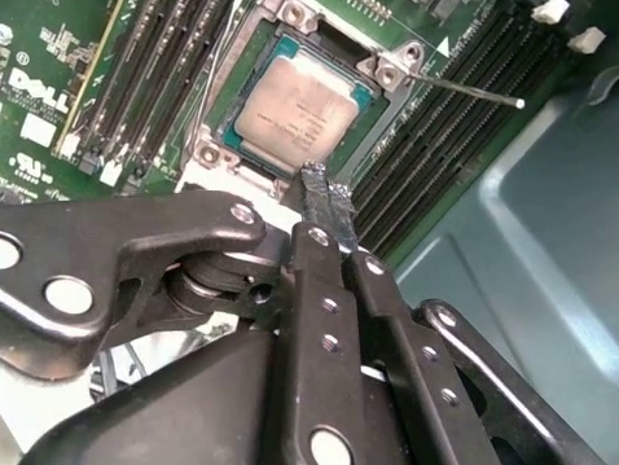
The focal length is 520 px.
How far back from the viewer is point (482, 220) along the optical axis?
0.768ft

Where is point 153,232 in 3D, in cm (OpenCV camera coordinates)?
(-2.8, 0.0, 9.0)

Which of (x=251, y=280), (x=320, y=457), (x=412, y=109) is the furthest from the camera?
(x=412, y=109)

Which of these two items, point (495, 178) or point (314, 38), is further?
point (495, 178)

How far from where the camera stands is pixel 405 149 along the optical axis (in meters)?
0.24

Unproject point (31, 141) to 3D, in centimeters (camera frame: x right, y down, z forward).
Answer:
(-12.7, -4.2, 22.7)

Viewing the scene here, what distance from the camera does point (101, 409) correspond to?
0.194 ft

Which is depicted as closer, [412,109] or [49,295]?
[49,295]

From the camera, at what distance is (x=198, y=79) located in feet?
0.71

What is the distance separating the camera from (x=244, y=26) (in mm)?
207

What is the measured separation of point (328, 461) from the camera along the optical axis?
0.06 metres

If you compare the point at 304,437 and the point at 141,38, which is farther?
the point at 141,38

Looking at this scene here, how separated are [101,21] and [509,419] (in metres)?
0.20

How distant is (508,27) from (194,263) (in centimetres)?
17.4

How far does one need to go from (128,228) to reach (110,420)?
3.8 centimetres

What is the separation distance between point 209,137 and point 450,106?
0.350 feet

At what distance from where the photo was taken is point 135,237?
0.09 m

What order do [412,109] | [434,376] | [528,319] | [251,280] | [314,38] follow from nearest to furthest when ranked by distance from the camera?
[434,376]
[251,280]
[528,319]
[314,38]
[412,109]

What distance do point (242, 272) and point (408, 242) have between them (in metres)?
0.17

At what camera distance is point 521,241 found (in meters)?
0.21

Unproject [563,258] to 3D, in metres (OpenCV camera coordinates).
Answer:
(0.092, 0.009, 0.191)

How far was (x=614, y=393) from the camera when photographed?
0.15m

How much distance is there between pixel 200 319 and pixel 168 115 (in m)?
0.14
